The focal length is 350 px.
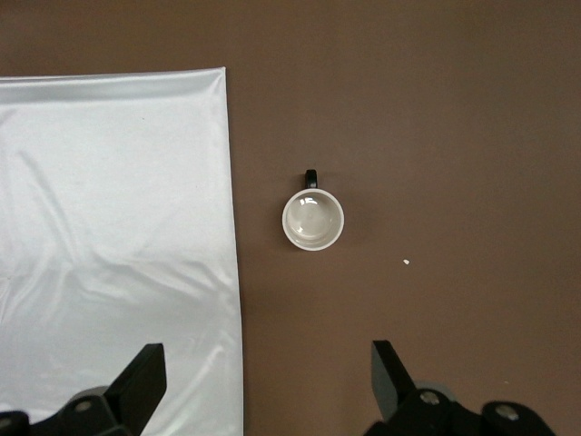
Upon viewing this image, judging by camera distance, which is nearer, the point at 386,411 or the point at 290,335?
the point at 386,411

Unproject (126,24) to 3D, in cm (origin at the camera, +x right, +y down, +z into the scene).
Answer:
(-28.5, -33.4, 59.8)

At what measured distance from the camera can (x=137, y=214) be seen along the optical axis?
0.62 meters

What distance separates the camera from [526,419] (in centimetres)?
9.2

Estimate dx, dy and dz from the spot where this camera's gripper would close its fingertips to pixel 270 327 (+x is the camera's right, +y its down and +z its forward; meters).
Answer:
(-0.029, 0.135, 0.469)

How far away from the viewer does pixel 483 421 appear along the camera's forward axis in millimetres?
98

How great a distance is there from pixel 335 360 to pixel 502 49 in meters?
0.62

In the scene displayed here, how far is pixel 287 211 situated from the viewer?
584 mm

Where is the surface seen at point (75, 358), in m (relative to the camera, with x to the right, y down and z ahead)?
(-0.398, 0.255, 0.638)

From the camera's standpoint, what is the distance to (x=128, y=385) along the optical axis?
0.12 metres

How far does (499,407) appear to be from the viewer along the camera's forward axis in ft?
0.32

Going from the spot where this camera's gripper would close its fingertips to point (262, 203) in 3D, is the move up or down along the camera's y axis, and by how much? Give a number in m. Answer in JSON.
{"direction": "up", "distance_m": 0.087}

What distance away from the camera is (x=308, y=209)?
0.61 metres

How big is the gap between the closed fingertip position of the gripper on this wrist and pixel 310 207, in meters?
0.46

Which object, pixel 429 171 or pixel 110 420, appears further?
pixel 429 171

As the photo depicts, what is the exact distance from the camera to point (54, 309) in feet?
2.08

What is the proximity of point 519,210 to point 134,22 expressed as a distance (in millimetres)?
745

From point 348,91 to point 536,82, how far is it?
0.33 metres

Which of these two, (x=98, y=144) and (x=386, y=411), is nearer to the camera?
(x=386, y=411)

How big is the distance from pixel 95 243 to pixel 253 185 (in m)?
0.30

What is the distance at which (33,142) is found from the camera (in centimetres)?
61.2

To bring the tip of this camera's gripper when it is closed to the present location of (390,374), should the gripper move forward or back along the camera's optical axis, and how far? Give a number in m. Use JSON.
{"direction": "back", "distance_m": 0.044}

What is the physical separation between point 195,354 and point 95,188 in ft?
1.14

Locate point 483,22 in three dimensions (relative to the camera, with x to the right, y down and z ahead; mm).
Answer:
(325, -336, 593)

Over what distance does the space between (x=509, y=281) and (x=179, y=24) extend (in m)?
0.73

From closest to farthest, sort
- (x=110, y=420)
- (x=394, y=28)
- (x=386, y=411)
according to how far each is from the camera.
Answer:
(x=110, y=420) < (x=386, y=411) < (x=394, y=28)

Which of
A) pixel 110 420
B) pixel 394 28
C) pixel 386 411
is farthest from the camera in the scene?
pixel 394 28
